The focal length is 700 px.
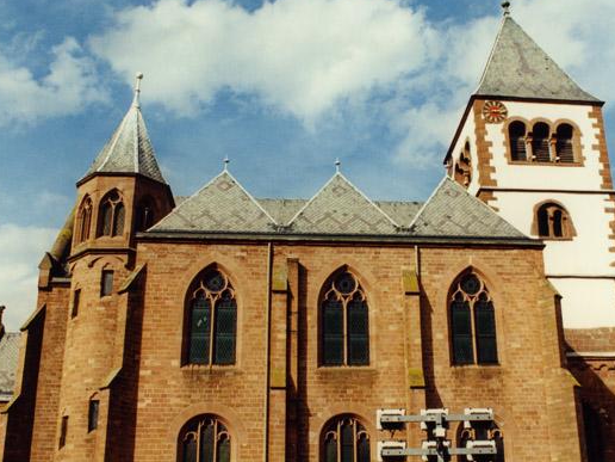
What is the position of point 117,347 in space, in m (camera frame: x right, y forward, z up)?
(-6.53, 24.53, -4.04)

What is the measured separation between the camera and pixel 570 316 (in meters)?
28.6

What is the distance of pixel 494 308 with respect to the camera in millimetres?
26336

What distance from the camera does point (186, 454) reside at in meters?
23.9

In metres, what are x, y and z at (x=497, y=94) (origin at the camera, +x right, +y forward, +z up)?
(9.25, 33.53, 6.61)

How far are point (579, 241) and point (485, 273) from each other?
6.45 metres

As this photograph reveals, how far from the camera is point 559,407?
2403cm

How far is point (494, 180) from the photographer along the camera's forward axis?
103 ft

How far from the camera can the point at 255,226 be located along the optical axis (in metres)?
27.5

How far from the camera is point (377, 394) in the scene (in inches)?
971

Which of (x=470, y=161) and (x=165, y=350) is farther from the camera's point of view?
(x=470, y=161)

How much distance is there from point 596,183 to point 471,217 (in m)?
7.52

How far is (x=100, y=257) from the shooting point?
1108 inches

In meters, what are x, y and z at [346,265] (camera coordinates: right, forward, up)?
(1.49, 26.67, -1.33)

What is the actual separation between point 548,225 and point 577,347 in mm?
5801

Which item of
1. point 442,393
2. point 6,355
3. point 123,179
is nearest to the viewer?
point 442,393

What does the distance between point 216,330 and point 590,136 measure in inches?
798

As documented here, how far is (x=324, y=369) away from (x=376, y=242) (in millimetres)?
5302

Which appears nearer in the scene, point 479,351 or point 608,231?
point 479,351

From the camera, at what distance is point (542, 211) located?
31.1m

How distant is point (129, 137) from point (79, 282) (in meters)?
6.90

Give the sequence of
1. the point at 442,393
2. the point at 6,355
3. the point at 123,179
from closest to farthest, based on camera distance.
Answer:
the point at 442,393
the point at 123,179
the point at 6,355
